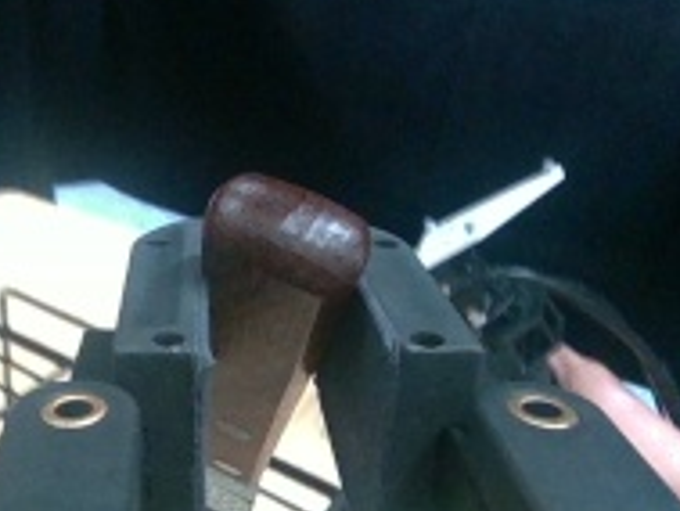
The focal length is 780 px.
How much farther away does the spot at pixel (228, 120) sit than the wooden-handled utensil at (268, 307)? In feet, please. Leave out the unit. 4.7
Based on this photo, what's the distance between the wooden-handled utensil at (268, 307) and the spot at pixel (519, 113)? In feet, please. Leave out the unit. 4.1
Camera-to-spot at pixel (519, 113) range? In feet, please. Leave out the unit. 4.3
Need to know the nearer one: the spot at pixel (307, 66) or the spot at pixel (390, 336). spot at pixel (390, 336)
